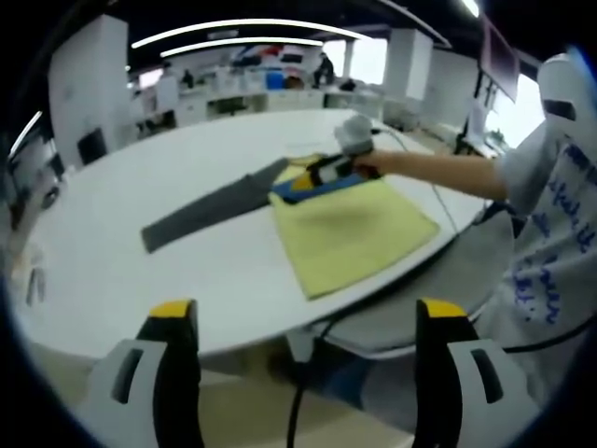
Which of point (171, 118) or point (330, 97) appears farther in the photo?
point (171, 118)

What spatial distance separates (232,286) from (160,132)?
4288 millimetres

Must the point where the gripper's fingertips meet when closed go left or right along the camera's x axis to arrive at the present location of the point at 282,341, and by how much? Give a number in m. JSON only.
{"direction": "left", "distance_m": 0.031}

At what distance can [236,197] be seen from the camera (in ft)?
1.495

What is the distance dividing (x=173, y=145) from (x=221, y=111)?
2615 mm

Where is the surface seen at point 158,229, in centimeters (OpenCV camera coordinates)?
(-33.4, 2.3, 35.9)

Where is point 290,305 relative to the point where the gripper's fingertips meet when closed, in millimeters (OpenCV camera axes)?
(-20, 79, 152)

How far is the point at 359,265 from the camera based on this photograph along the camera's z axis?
0.336m

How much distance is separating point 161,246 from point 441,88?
5.671 m

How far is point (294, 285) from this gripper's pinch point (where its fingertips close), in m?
0.188

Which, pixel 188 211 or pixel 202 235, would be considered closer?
pixel 202 235

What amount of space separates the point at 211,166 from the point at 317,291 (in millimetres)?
505

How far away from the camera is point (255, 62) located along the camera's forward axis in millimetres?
4569

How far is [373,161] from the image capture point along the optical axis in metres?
0.353

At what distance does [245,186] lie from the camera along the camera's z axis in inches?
19.41

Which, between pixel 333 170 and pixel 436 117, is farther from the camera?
pixel 436 117

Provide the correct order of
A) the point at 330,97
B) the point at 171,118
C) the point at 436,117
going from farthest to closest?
the point at 436,117
the point at 171,118
the point at 330,97

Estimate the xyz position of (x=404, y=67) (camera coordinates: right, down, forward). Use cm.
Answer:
(220.2, -336.2, 303.5)

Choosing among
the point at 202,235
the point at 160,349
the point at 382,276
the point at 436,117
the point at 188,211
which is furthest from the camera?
the point at 436,117

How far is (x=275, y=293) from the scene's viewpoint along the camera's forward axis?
0.290m

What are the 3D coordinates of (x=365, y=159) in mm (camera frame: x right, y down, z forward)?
(114, -114, 356)

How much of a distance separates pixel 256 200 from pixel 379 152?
11.38 inches

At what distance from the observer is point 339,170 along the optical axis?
1.153ft

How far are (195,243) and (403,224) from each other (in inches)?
17.78

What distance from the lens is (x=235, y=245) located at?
35.4cm

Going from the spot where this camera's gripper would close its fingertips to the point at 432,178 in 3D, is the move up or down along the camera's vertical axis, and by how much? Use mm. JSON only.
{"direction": "up", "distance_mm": 125}

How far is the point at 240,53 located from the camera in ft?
14.344
